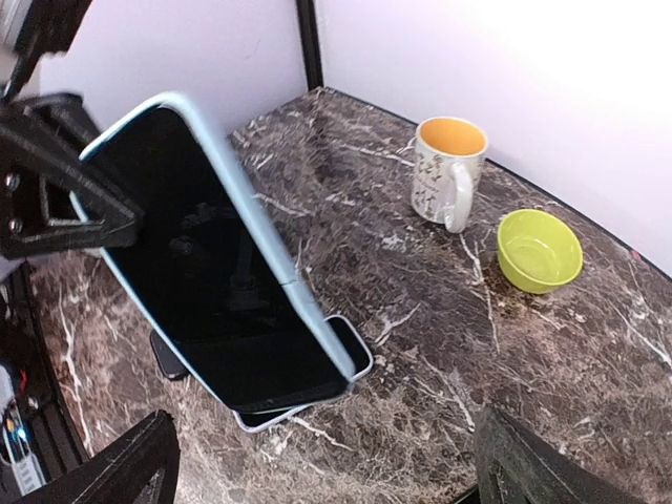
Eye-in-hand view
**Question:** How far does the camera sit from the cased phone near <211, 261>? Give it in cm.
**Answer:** 13.2 centimetres

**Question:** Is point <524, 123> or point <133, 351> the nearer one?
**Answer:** Point <133, 351>

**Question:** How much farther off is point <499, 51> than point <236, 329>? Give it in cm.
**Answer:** 29.1 centimetres

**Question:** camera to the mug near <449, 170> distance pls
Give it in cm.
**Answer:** 38.4 centimetres

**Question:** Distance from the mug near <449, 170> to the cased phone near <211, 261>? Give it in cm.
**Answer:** 32.6 centimetres

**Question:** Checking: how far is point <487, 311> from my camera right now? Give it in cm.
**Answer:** 38.3 centimetres

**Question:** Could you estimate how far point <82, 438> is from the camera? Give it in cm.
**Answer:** 31.7 centimetres

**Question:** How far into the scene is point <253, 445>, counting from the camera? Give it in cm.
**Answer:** 31.6 centimetres

